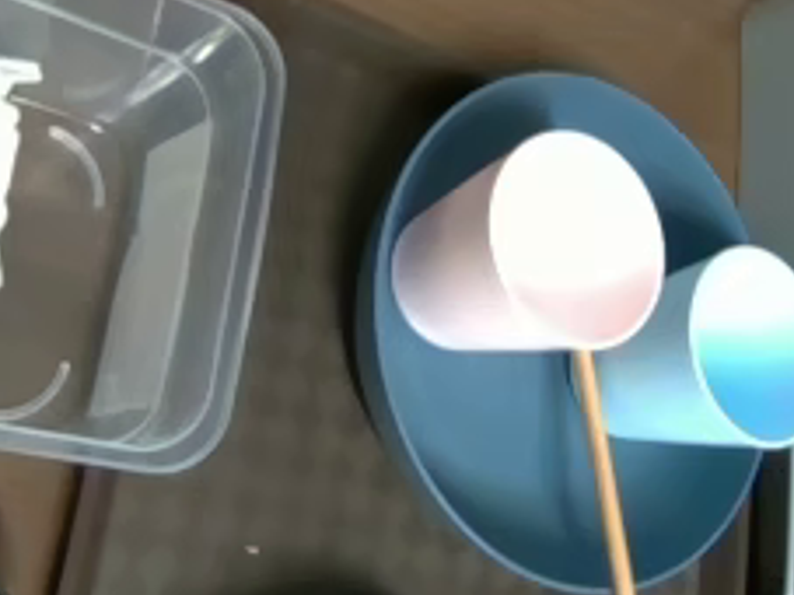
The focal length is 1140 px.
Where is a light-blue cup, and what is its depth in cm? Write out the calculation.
Location: (743, 393)
Endpoints: (713, 257), (713, 442)
Size in the image = 442 - 257 = 185 px
True size ≈ 6.9 cm
Depth = focal length × true size / size in the image = 1140 × 6.9 / 185 = 42.5 cm
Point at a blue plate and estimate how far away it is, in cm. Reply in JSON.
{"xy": [477, 414], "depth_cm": 45.8}
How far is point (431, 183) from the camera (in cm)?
43.6
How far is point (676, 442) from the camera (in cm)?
48.8
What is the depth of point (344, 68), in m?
0.456
